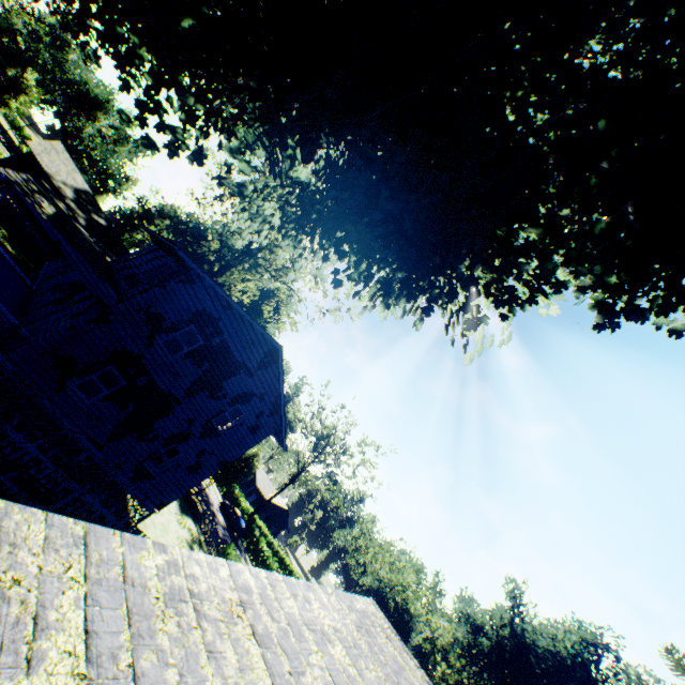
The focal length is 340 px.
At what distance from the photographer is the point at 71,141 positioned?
7231 cm

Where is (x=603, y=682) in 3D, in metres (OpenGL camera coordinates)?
(34.24, -44.65, -45.00)

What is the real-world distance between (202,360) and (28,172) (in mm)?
29069

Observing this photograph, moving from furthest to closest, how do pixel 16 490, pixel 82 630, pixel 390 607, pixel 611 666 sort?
1. pixel 390 607
2. pixel 611 666
3. pixel 16 490
4. pixel 82 630

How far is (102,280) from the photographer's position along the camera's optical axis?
12875 mm

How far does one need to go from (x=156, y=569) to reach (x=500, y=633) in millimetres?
75651

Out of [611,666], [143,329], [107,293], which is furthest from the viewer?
[611,666]

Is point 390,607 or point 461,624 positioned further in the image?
point 390,607

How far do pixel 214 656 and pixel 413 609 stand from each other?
8256 cm

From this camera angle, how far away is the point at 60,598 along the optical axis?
2418 mm

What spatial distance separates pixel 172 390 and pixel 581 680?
6540 cm

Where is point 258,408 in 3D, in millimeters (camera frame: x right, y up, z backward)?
(-4619, -3619, -18828)

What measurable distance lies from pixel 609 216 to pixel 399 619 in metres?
78.2

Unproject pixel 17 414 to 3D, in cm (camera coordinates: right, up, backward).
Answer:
(-1218, -271, -1284)

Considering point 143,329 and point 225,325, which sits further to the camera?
point 225,325

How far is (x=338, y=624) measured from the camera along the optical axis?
16.6 ft

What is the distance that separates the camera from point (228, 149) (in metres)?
13.9

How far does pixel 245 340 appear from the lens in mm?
17031

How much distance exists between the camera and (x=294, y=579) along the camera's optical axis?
5.19 metres

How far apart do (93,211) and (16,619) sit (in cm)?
4302

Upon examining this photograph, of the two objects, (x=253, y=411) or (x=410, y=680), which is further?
(x=253, y=411)

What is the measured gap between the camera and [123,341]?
45.9 feet

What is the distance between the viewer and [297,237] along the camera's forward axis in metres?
11.1
